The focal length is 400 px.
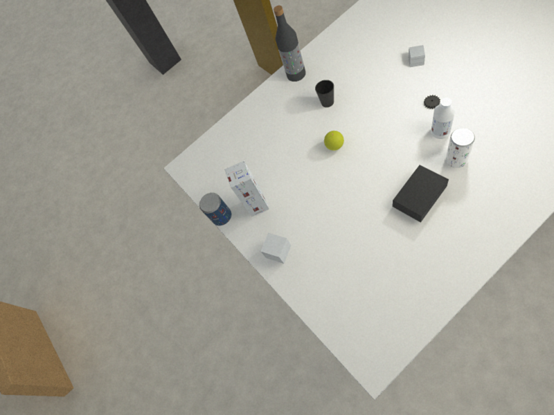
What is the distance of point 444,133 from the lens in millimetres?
1284

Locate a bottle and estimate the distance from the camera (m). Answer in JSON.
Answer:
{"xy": [442, 119], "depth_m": 1.225}

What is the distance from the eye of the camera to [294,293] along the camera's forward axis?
1.21m

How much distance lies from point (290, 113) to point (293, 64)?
0.18m

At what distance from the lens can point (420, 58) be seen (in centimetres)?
142.8

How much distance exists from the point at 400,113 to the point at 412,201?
367 mm

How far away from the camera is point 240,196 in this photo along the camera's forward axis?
1.23 metres

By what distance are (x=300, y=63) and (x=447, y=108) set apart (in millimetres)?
574

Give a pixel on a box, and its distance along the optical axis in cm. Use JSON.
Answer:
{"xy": [420, 193], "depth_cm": 120.1}

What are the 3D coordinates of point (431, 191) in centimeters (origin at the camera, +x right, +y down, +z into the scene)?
(45.7, -4.6, 119.4)

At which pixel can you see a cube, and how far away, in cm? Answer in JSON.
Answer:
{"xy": [416, 56], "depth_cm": 142.1}

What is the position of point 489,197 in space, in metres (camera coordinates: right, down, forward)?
(0.627, -0.030, 1.191)

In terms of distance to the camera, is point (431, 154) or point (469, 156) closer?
point (469, 156)

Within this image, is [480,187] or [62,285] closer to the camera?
[480,187]

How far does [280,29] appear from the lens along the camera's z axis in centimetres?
138.1

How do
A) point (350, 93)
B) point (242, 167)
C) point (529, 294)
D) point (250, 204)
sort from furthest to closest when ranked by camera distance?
point (529, 294) > point (350, 93) > point (250, 204) > point (242, 167)

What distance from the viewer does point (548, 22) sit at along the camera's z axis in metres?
1.41

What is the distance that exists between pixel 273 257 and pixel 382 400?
3.328 ft

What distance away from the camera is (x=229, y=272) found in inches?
88.11

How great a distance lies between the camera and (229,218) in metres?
1.36
